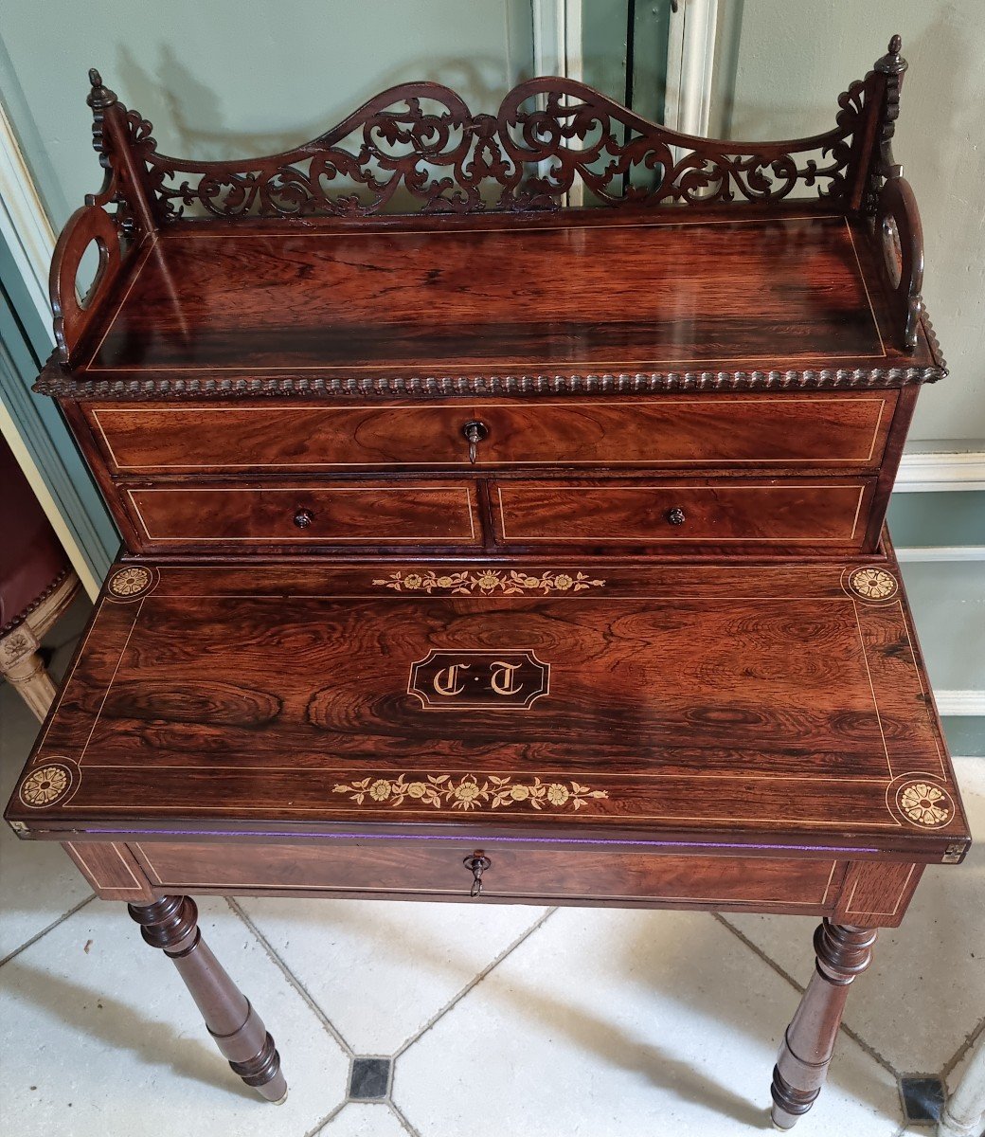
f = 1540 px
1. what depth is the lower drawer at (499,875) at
1.35 metres
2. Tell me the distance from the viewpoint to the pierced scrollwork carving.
1.47 metres
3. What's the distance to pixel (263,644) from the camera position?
1.40 metres
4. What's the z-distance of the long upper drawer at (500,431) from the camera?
1.36 metres
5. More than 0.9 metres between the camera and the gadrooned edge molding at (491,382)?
Yes
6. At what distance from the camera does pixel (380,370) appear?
1.33 metres
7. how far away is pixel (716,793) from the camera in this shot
1.27 metres
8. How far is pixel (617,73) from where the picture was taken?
1.45 metres
